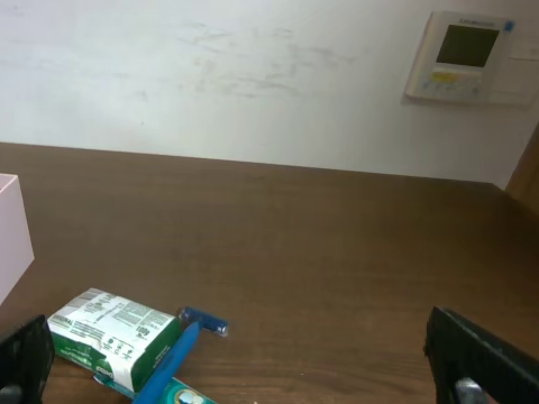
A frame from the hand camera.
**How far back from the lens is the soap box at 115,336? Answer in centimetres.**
Around 24.8 cm.

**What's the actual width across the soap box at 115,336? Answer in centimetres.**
Around 5.4 cm.

